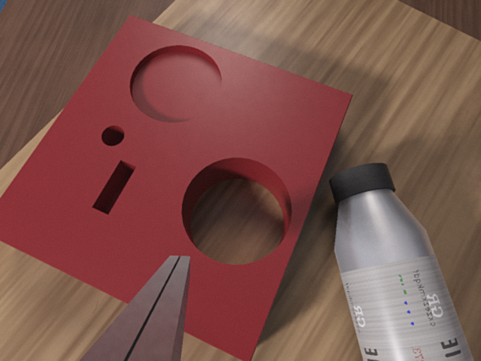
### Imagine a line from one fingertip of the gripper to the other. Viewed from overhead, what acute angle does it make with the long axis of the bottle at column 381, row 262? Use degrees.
78

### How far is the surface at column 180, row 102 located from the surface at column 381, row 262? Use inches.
5.1

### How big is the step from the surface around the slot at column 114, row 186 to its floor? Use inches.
0.5

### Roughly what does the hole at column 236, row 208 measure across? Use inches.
2.1

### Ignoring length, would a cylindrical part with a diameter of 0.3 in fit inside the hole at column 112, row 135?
yes

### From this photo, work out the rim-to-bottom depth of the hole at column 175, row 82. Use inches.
0.2

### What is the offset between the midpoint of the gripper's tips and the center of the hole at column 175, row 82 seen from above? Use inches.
4.0

